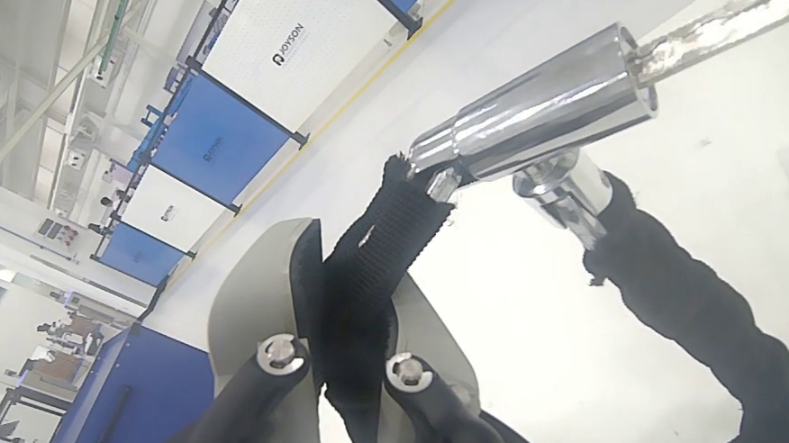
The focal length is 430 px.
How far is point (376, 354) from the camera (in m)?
0.120
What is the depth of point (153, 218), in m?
5.090
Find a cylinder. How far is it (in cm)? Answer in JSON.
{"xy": [578, 97], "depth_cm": 8.2}
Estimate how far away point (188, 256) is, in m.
5.554
